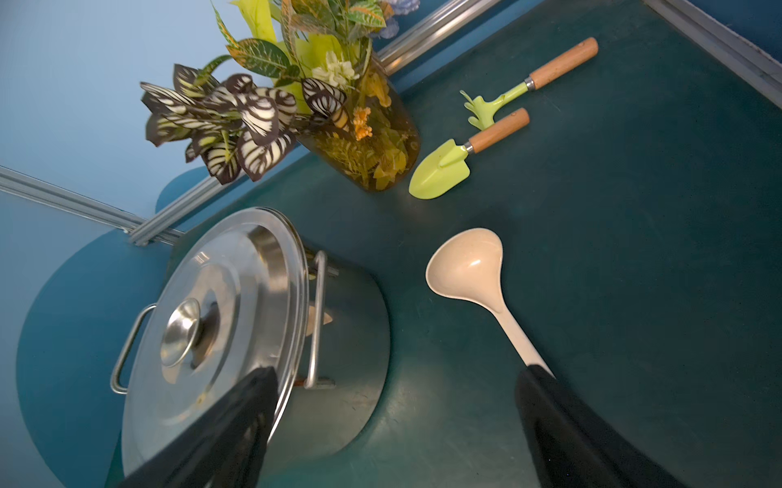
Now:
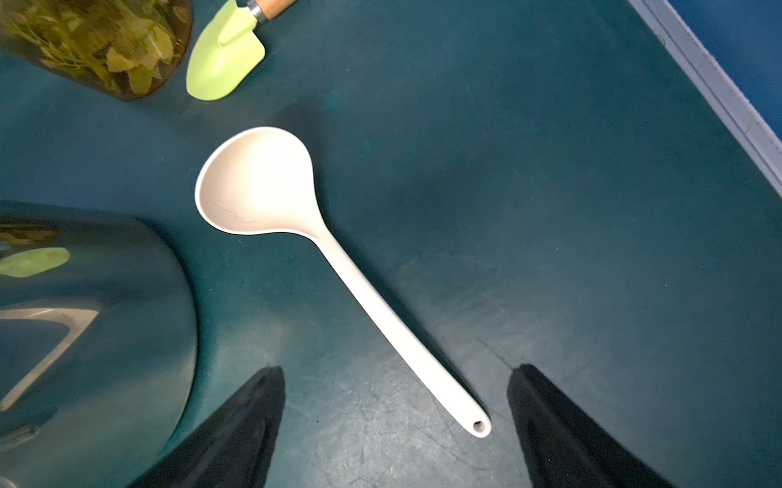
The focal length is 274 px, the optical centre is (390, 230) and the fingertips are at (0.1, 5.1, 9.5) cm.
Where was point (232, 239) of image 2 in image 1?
[426, 296]
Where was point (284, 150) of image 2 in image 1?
[486, 244]
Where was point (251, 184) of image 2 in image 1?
[460, 263]
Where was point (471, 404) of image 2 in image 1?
out of view
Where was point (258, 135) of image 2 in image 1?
[476, 232]
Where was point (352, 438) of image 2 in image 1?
out of view
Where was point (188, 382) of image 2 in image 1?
[371, 407]
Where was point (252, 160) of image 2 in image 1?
[463, 247]
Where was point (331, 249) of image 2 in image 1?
[508, 323]
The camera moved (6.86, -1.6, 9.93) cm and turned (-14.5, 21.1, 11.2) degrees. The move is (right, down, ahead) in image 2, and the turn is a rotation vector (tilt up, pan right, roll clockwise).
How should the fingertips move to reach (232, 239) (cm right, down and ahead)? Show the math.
Same point in image 1: (426, 296)
Lens distortion: small
With the camera's turn undone = (426, 296) rotated by (14.5, -21.1, -11.2) degrees = (329, 227)
Disparity in x = 329 − 232 = 97 px
Pixels from centre = 329 − 390 = -61 px
Depth = (focal length × move right − pixels from centre × move ahead) ÷ disparity = (274 × 6.86 − (-61) × 9.93) ÷ 97 = (1879.64 − (-605.73)) ÷ 97 = 2485.37 ÷ 97 = 25.6 cm
Right of the camera = (x − centre x) × depth ÷ focal length = (232 − 390) × 25.6 ÷ 274 = -14.8 cm
Down from the camera = (y − centre y) × depth ÷ focal length = (239 − 230) × 25.6 ÷ 274 = 0.8 cm
From the fingertips = (right, down, depth) − fingertips = (-14.8, 0.8, 25.6) − (0.1, 5.1, 9.5) = (-14.9, -4.3, 16.1) cm
Is that point where the fingertips would close? no
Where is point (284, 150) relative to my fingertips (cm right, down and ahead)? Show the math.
Same point in image 1: (486, 244)
Lens distortion: small
With the camera's turn undone = (486, 244) rotated by (14.5, -21.1, -11.2) degrees = (377, 166)
Disparity in x = 377 − 284 = 93 px
Pixels from centre = 377 − 390 = -13 px
Depth = (focal length × move right − pixels from centre × move ahead) ÷ disparity = (274 × 6.86 − (-13) × 9.93) ÷ 93 = (1879.64 − (-129.09)) ÷ 93 = 2008.73 ÷ 93 = 21.6 cm
Right of the camera ≈ -8.4 cm
Down from the camera ≈ -5.9 cm
From the fingertips = (right, down, depth) − fingertips = (-8.4, -5.9, 21.6) − (0.1, 5.1, 9.5) = (-8.5, -11.0, 12.1) cm
Is that point where the fingertips would close? no
